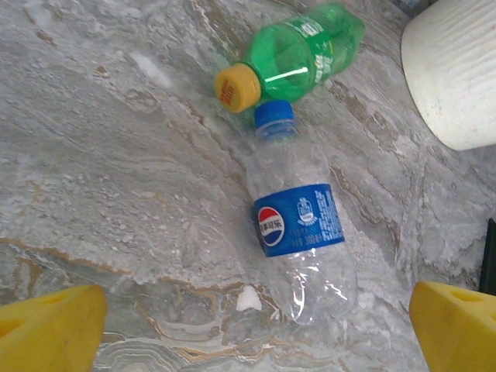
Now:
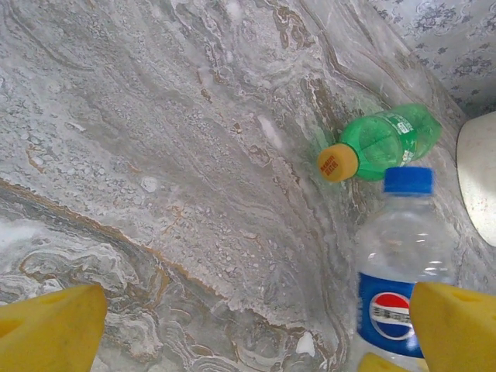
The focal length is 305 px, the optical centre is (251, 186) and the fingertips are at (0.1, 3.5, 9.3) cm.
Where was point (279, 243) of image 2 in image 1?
[190, 196]
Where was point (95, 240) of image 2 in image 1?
out of view
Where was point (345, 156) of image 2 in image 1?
[239, 76]
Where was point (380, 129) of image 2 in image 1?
[280, 37]
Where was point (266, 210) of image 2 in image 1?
[164, 162]
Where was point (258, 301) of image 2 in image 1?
[175, 267]
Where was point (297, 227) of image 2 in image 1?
[211, 174]
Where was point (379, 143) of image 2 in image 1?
[283, 54]
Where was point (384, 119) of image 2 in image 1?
[284, 24]
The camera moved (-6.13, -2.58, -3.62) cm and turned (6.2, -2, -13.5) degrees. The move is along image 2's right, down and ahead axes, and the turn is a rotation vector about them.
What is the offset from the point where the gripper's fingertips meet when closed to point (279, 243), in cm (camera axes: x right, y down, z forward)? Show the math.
Match in image 1: (190, 196)
Lens distortion: small
Without the rotation = (190, 196) rotated by (-6.2, 2, 13.5) degrees = (196, 215)
Shift in x = 196 - 279 = -83 px
Pixels from centre = 196 - 251 = -55 px
Depth = (focal length * move right - pixels from centre * move ahead) / shift = (305 * (-6.13) - (-55) * (-3.62)) / (-83) = (-1869.65 - 199.1) / (-83) = -2068.75 / (-83) = 24.9 cm
Right of the camera = (x - centre x) * depth / focal length = (279 - 251) * 24.9 / 305 = 2.3 cm
Down from the camera = (y - centre y) * depth / focal length = (243 - 186) * 24.9 / 305 = 4.7 cm
From the fingertips = (right, down, depth) - fingertips = (2.3, 4.7, 24.9) - (0.1, 3.5, 9.3) = (2.2, 1.2, 15.6) cm
Would closing now pinch that exact spot? no
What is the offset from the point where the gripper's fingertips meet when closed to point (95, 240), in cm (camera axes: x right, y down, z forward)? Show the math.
Match in image 1: out of view, so can't triangulate
Depth: about 17.4 cm
Right of the camera = (x - centre x) * depth / focal length = (95 - 251) * 17.4 / 305 = -8.9 cm
Down from the camera = (y - centre y) * depth / focal length = (240 - 186) * 17.4 / 305 = 3.1 cm
From the fingertips = (right, down, depth) - fingertips = (-8.9, 3.1, 17.4) - (0.1, 3.5, 9.3) = (-9.0, -0.4, 8.1) cm
Would closing now pinch that exact spot? no
